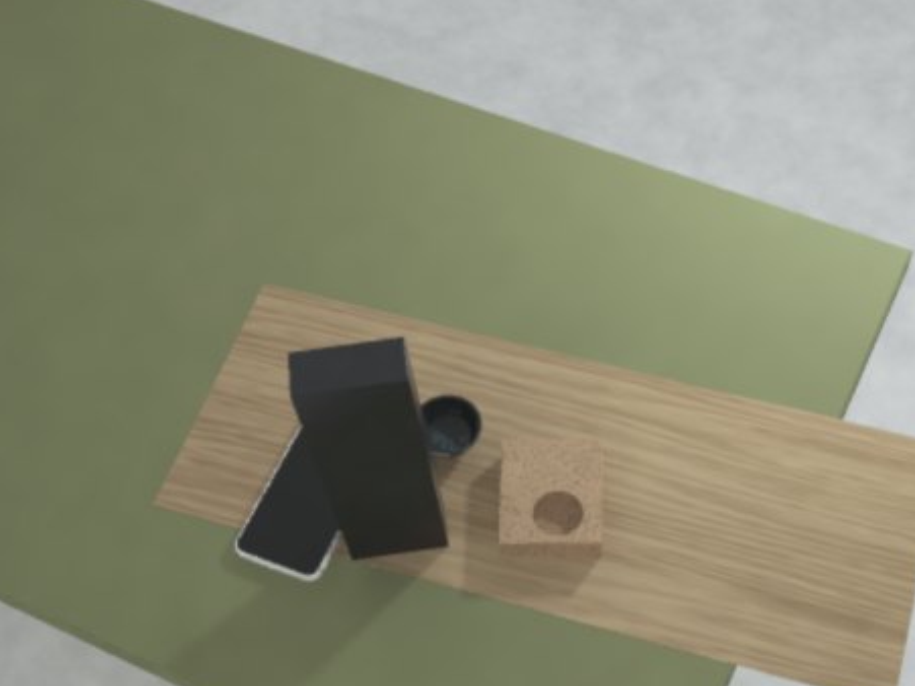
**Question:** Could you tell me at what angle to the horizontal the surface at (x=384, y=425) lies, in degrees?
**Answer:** 90

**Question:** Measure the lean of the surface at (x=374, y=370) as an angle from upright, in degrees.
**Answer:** 90

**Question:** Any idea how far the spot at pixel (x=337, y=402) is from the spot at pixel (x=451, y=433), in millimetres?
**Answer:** 255

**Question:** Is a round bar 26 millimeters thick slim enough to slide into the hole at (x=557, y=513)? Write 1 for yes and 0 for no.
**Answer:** 1

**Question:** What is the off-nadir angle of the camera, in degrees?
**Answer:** 34

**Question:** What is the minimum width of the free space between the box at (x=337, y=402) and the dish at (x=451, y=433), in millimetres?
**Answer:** 36

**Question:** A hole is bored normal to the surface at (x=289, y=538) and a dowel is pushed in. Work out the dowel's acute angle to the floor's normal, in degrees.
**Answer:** 0

